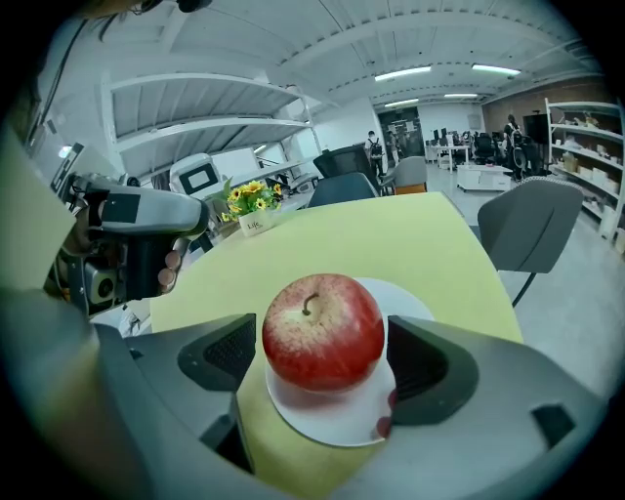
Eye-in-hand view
[request] What's the camera-distance offset of pixel (427, 272) beyond pixel (439, 317)? I need it in cm.
[reply] 5 cm.
[request] For my depth test, please say which of pixel (238, 115) and pixel (256, 263) is the farther object.
[reply] Pixel (238, 115).
[request] Can you see whether pixel (333, 252) or pixel (248, 158) is farther from the camera?
[reply] Pixel (248, 158).
[request] How far are pixel (238, 115) and pixel (354, 188) from each other? I need it in cm.
[reply] 183 cm.
[request] dist pixel (439, 317) to pixel (333, 252)? I need it in cm.
[reply] 19 cm.
[request] Not the pixel distance, the real one: how far is pixel (248, 158) from pixel (427, 272)? I need it in cm.
[reply] 494 cm.
